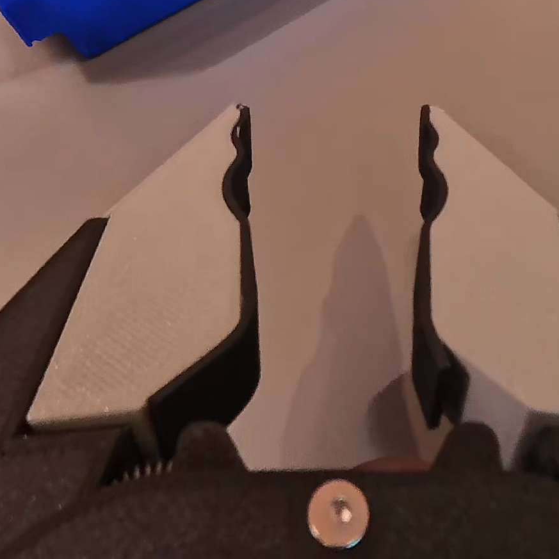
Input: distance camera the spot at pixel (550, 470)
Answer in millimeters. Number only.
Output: 63
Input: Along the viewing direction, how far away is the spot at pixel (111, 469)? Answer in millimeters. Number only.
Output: 66
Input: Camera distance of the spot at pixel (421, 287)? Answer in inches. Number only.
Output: 3.2
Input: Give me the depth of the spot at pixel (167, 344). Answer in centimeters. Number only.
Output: 7.6
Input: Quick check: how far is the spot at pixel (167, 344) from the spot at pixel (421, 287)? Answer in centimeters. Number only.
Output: 3.8
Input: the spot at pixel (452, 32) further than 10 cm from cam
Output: yep
